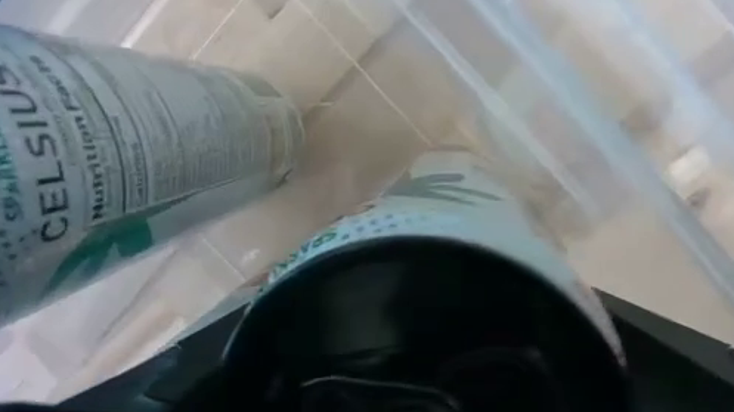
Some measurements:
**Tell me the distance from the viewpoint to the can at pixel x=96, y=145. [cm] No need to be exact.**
roughly 9 cm

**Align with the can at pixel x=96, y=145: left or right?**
left

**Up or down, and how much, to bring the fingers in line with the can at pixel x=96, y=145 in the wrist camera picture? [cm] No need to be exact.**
up by 4 cm

